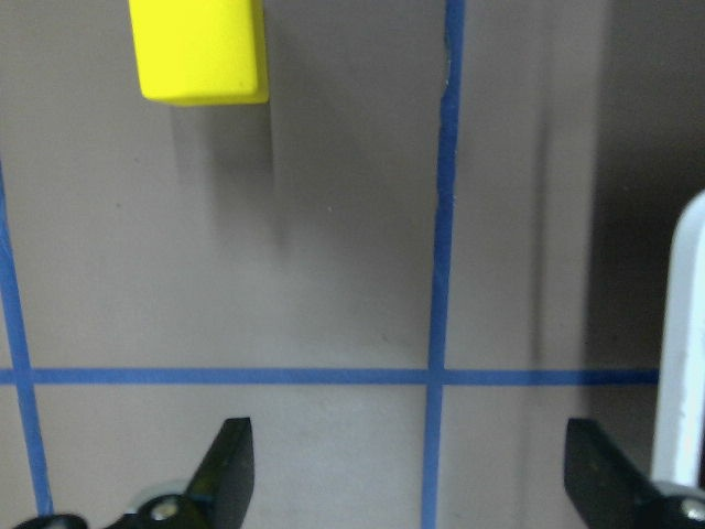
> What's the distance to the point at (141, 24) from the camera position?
Seen from the camera, the point at (141, 24) lies at a depth of 21.0cm.
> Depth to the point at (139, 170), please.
From where the picture was taken, the point at (139, 170) is about 26.9cm away.
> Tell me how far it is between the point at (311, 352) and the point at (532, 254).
Straight-line distance, the point at (311, 352) to the point at (532, 254): 14.1cm.
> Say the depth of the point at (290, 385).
The distance from the camera to the point at (290, 385) is 30.9cm.
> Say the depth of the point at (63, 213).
The point at (63, 213) appears at a camera distance of 27.2cm.
